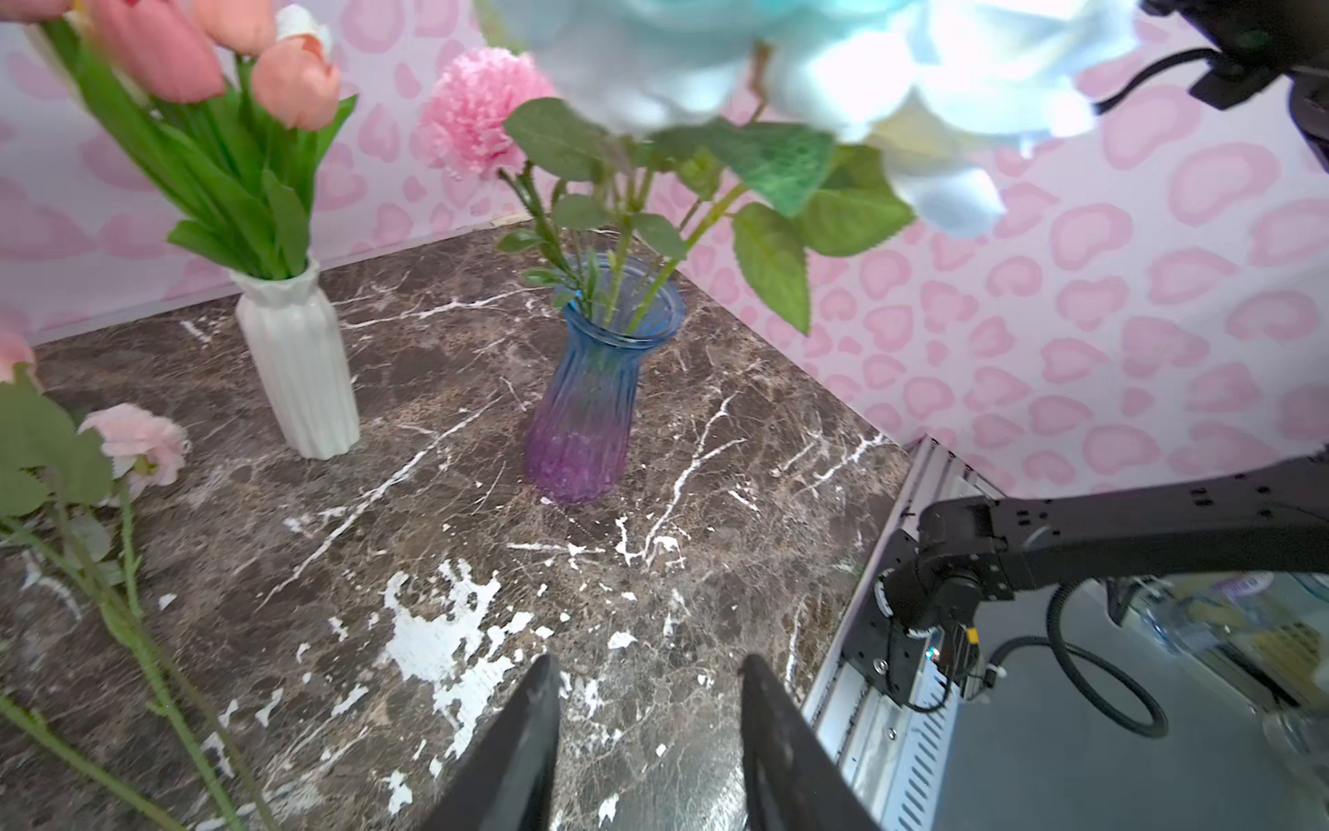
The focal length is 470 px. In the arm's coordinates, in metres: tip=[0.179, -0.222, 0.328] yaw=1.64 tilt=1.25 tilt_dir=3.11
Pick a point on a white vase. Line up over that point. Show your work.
White vase: pixel (299, 359)
Going straight down, the gripper lands at: (510, 824)
Error right in the image ≈ -0.215 m
Error up in the image ≈ 0.241 m
Image right, in the arm's axes = (cos(yaw), sin(yaw)) = (cos(1.64), sin(1.64)) = (-0.069, 0.998)
Image up, in the arm's axes = (-sin(yaw), cos(yaw)) = (-0.998, -0.069)
Move = error right × image right + error up × image up = -0.215 × (-0.069, 0.998) + 0.241 × (-0.998, -0.069) = (-0.226, -0.231) m
Goal = tip + move = (0.179, -0.222) + (-0.226, -0.231) = (-0.047, -0.453) m
Distance to move = √((-0.226)² + (-0.231)²) = 0.323 m
Lined up before moving (within 0.02 m)? 0.323 ≥ 0.02, so no
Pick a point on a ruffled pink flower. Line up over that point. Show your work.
Ruffled pink flower: pixel (478, 118)
Going straight down, the gripper lands at: (510, 824)
Error right in the image ≈ -0.081 m
Error up in the image ≈ 0.192 m
Image right, in the arm's axes = (cos(yaw), sin(yaw)) = (cos(1.64), sin(1.64)) = (-0.069, 0.998)
Image up, in the arm's axes = (-sin(yaw), cos(yaw)) = (-0.998, -0.069)
Move = error right × image right + error up × image up = -0.081 × (-0.069, 0.998) + 0.192 × (-0.998, -0.069) = (-0.186, -0.094) m
Goal = tip + move = (0.179, -0.222) + (-0.186, -0.094) = (-0.007, -0.316) m
Distance to move = √((-0.186)² + (-0.094)²) = 0.208 m
Lined up before moving (within 0.02 m)? 0.208 ≥ 0.02, so no
